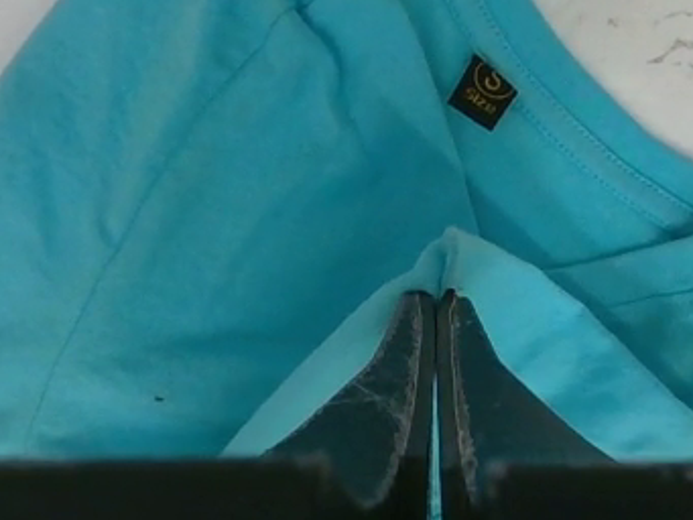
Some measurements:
The small black label has a width of 1.5 centimeters.
The cloth has a depth from the camera of 25.1 centimeters.
From the cloth seen at (177,222) to the small black label seen at (484,92) it is 10.5 centimeters.
By my estimate, the small black label is 23.1 centimeters from the camera.
